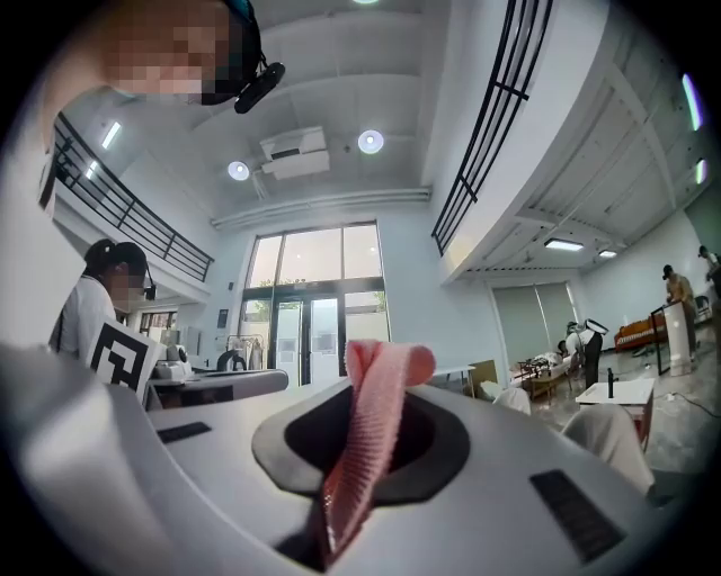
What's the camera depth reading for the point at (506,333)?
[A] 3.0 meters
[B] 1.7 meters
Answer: [A] 3.0 meters
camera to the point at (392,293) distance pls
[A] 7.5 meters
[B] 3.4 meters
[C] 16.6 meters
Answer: [B] 3.4 meters
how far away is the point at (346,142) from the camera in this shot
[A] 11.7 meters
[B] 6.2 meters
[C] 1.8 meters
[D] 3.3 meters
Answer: [D] 3.3 meters
